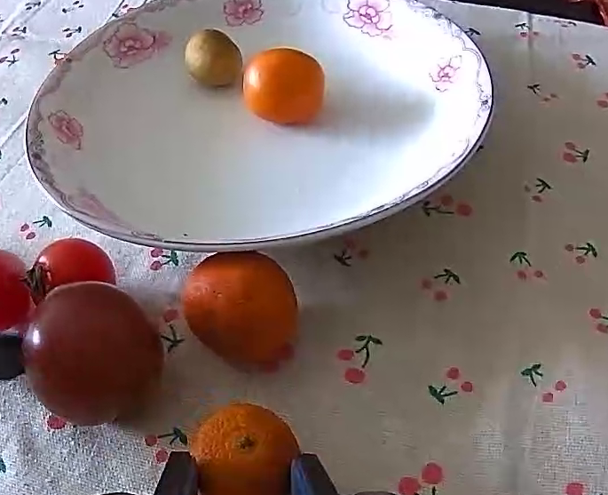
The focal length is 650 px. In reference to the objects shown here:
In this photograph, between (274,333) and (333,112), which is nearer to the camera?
(274,333)

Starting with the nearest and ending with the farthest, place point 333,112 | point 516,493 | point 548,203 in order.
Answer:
point 516,493 → point 548,203 → point 333,112

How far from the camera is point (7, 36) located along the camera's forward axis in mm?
352

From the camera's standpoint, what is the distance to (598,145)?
0.844ft

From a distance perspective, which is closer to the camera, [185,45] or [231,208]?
[231,208]

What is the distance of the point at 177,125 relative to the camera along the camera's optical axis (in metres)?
0.272

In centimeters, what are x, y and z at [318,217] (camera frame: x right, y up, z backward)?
(0.5, 1.1, -23.2)

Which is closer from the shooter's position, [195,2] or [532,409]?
[532,409]

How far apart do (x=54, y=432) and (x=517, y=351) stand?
147mm

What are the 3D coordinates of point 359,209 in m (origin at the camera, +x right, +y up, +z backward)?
(0.020, 0.013, -0.230)

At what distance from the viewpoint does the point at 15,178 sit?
269mm

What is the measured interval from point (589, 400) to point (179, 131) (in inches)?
7.41

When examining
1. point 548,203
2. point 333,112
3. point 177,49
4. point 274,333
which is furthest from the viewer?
point 177,49

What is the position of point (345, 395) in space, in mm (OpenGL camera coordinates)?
(13, -44, -192)

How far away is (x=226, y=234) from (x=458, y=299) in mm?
82

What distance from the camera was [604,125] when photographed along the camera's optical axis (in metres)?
0.265

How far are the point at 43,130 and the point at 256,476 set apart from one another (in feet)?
0.563

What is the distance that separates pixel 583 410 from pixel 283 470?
0.100m

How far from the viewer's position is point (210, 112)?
0.906 feet

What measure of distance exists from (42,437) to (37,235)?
8.9 cm

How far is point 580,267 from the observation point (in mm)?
216

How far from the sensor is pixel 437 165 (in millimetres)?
223

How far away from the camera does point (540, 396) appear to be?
18.5 cm
